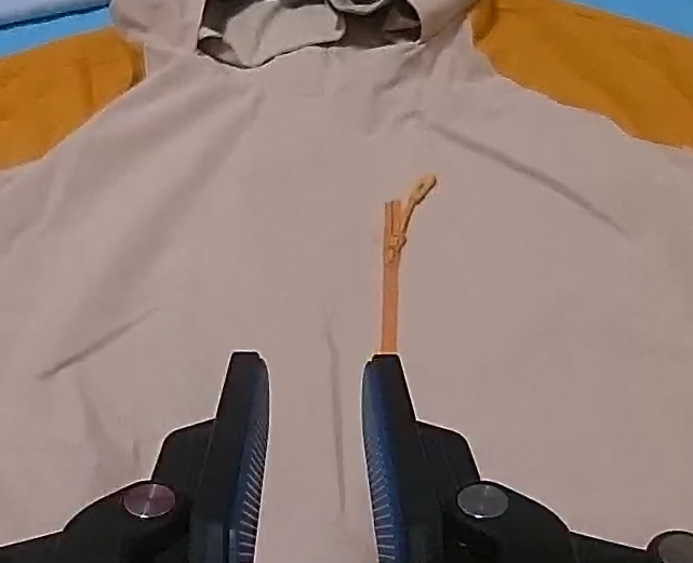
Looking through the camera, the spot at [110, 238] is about 13.3 inches away.
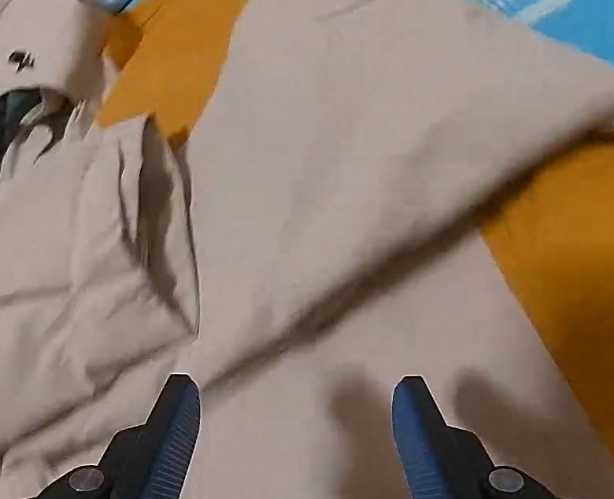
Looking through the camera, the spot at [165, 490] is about 3.3 inches away.
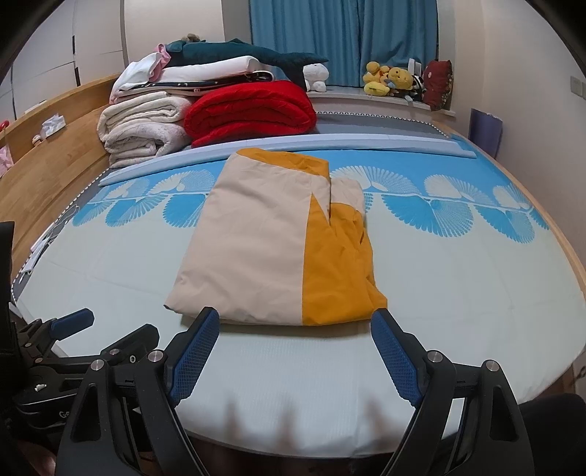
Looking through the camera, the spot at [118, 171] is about 32.8 inches away.
